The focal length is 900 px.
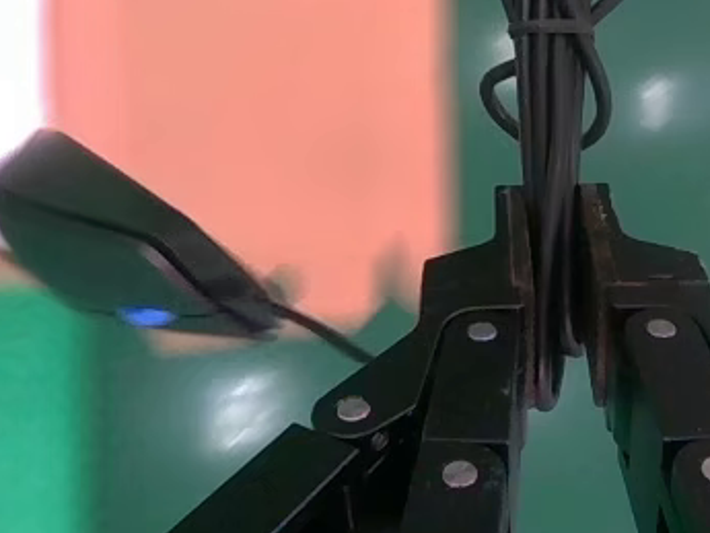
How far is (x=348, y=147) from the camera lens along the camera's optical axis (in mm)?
515

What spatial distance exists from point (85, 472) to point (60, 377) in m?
0.049

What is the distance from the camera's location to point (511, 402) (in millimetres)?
100

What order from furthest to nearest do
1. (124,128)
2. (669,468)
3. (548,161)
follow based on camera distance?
(124,128) → (548,161) → (669,468)

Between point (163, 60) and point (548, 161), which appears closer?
point (548, 161)

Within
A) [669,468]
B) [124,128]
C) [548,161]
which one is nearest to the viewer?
[669,468]

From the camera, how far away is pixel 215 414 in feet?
1.736

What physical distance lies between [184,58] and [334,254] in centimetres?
13.3

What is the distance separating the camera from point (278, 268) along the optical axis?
489mm

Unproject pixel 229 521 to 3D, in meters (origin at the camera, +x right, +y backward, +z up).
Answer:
(-0.011, -0.089, -0.024)

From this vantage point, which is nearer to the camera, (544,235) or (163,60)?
(544,235)

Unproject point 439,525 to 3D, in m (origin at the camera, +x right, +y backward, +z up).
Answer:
(0.008, -0.084, -0.024)

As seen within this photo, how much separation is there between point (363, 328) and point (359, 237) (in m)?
0.052

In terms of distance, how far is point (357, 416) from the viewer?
0.337 feet

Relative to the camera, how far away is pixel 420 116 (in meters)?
0.550

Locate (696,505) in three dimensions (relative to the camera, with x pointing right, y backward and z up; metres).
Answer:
(0.032, -0.081, -0.022)

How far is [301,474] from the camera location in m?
0.095

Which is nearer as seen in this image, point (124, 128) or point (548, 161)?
point (548, 161)

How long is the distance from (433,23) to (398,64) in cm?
4.3

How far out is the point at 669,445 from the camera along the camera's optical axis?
9.0cm

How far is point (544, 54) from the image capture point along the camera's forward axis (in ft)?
0.451

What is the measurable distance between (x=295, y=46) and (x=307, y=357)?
192 mm

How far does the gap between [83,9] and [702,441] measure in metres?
0.403
